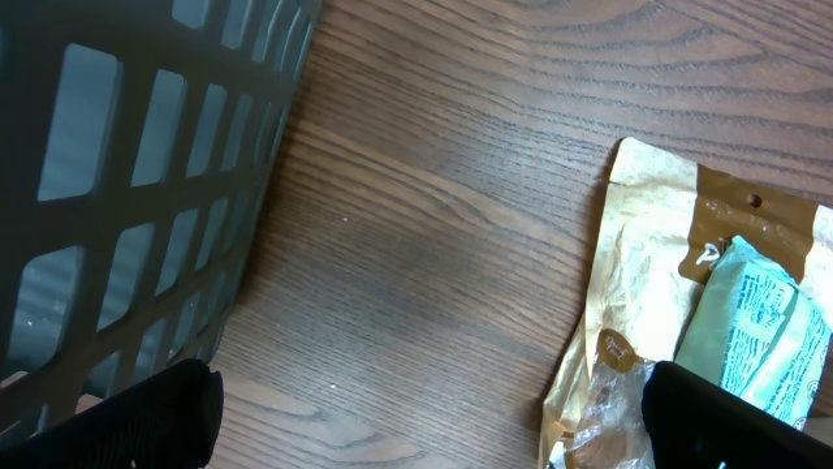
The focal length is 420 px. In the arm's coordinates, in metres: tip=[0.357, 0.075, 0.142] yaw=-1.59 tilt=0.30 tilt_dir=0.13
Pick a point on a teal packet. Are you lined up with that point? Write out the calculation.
Teal packet: at (756, 339)
Where the gripper would land: (428, 251)
Offset right in the image ≈ 0.154 m
Offset up in the image ≈ -0.028 m
Image right, in the arm's axes = (cos(yaw), sin(yaw)) = (cos(-1.59), sin(-1.59)) = (-0.019, -1.000)
Image up, in the arm's axes = (-sin(yaw), cos(yaw)) = (1.000, -0.019)
Move = offset right × image right + offset up × image up = 0.154 × (-0.019, -1.000) + (-0.028) × (1.000, -0.019) = (-0.031, -0.153) m
New position = tip + move = (0.357, 0.075) + (-0.031, -0.153) = (0.326, -0.078) m
Length of the move = √((-0.031)² + (-0.153)²) = 0.156 m
Lined up (within 0.02 m)? 0.156 ≥ 0.02, so no
